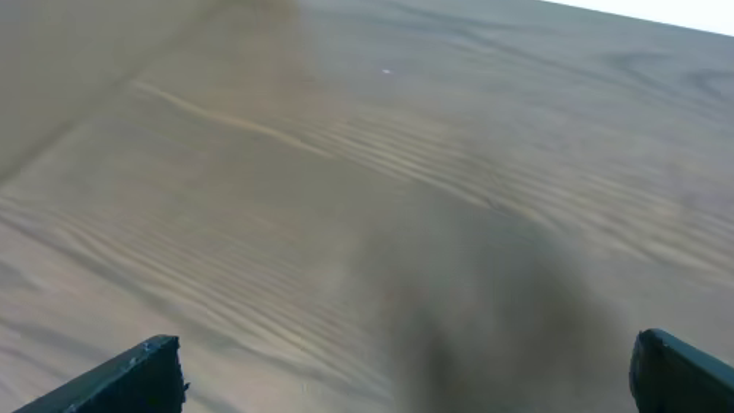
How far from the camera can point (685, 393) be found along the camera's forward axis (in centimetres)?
7.6

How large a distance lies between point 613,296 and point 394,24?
0.421 m

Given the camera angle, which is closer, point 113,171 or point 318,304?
point 318,304

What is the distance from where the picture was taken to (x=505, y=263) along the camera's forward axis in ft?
1.244

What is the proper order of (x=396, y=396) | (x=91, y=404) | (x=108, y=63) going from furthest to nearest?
(x=108, y=63), (x=396, y=396), (x=91, y=404)

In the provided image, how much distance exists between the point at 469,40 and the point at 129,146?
40.2 cm

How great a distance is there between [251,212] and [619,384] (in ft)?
1.066

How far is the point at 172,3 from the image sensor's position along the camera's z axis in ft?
1.994

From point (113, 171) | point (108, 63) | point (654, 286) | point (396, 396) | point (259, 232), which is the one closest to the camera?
point (396, 396)

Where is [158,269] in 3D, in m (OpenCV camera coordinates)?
(-0.176, 0.053, 0.413)

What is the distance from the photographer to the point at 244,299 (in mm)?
386

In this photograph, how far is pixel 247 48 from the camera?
0.596 m

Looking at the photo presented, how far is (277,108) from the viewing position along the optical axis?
1.715 feet

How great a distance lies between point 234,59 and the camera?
58.6 centimetres

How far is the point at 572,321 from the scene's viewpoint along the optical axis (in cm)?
34.4

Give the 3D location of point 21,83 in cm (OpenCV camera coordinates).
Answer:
(-34.5, -12.3, 48.8)

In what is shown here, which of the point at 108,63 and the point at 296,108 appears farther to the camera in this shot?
the point at 108,63

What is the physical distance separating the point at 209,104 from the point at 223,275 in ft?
0.740

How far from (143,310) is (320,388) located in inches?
6.35

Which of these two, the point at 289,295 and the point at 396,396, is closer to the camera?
the point at 396,396

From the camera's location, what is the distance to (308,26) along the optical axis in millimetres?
613

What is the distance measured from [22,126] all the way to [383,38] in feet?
1.315

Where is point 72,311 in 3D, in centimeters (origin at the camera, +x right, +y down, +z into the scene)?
(-23.7, 8.5, 39.8)
